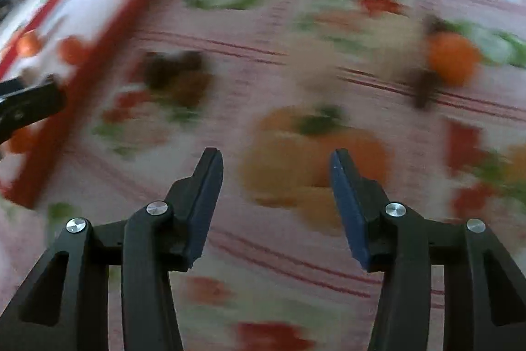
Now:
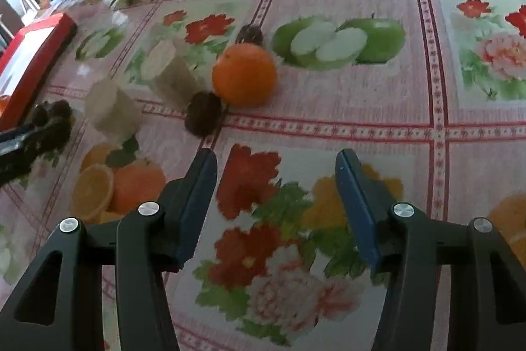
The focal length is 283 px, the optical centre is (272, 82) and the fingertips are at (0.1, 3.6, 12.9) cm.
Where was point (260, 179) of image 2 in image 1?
[472, 146]
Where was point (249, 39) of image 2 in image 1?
[444, 30]
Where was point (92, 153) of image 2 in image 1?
[267, 118]
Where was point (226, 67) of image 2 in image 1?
[450, 52]
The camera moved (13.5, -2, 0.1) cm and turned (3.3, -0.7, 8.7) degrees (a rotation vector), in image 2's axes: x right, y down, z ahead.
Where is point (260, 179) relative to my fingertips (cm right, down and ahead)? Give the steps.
Same point in image 1: (472, 146)
Lens distortion: too large to triangulate
Depth ≈ 13.3 cm
Right of the camera ≈ -0.6 cm
Down from the camera ≈ 4.8 cm
From the fingertips = (right, down, depth) - fingertips = (-0.6, 4.8, 13.3) - (0.1, 3.6, 12.9) = (-0.7, 1.2, 0.4) cm
Between the fingers? maybe
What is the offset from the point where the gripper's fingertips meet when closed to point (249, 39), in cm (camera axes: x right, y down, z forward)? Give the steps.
Same point in image 1: (444, 30)
Lens distortion: too large to triangulate
Depth ≈ 18.0 cm
Right of the camera = (x - centre x) * depth / focal length = (249 - 272) * 18.0 / 283 = -1.5 cm
Down from the camera = (y - centre y) * depth / focal length = (39 - 82) * 18.0 / 283 = -2.7 cm
From the fingertips = (right, down, depth) - fingertips = (-1.5, -2.7, 18.0) - (0.1, 3.6, 12.9) = (-1.6, -6.3, 5.1) cm
Between the fingers? no
